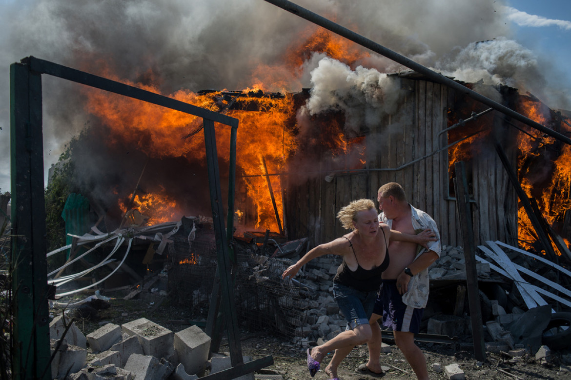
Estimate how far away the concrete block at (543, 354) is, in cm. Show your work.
Edge pixels: (543, 345), (543, 364)
True size ≈ 26.7 cm
Size in the image = 364 − 345 = 19 px
Focal length ≈ 380 px
Depth = focal length × true size / size in the image = 380 × 26.7 / 19 = 534.0 cm
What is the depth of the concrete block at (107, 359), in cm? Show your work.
Edge pixels: (88, 362), (121, 364)
True size ≈ 33.9 cm
Size in the image = √((121 − 88)² + (364 − 362)²) = 33 px
Depth = focal length × true size / size in the image = 380 × 33.9 / 33 = 390.4 cm
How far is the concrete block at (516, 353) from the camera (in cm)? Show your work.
Edge pixels: (508, 352), (526, 352)
True size ≈ 26.4 cm
Size in the image = 526 − 508 = 18 px
Depth = focal length × true size / size in the image = 380 × 26.4 / 18 = 557.3 cm
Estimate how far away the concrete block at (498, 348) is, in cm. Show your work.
Edge pixels: (485, 347), (509, 347)
True size ≈ 35.9 cm
Size in the image = 509 − 485 = 24 px
Depth = focal length × true size / size in the image = 380 × 35.9 / 24 = 568.4 cm
